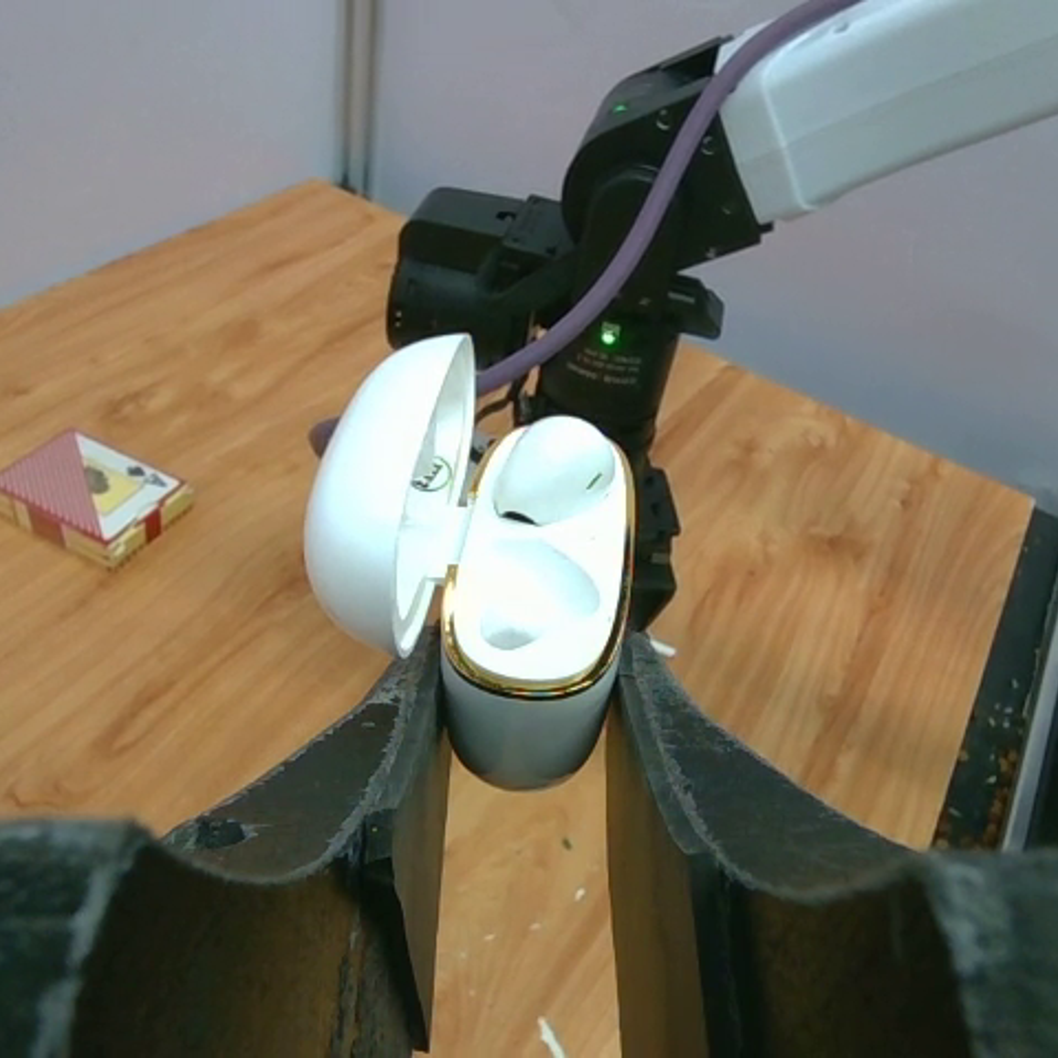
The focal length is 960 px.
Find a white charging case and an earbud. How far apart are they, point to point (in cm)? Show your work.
White charging case: at (411, 530), depth ~ 11.5 cm
Earbud: at (554, 483), depth ~ 13.0 cm
Offset in the image plane ~ 1.9 cm
Depth offset = 13.0 - 11.5 = 1.5 cm
Distance = sqrt(offset in the image plane**2 + depth offset**2) = sqrt(1.9**2 + 1.5**2) = 2.4 cm
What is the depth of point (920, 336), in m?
0.76
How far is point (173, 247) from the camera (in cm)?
78.2
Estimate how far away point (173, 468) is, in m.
0.59
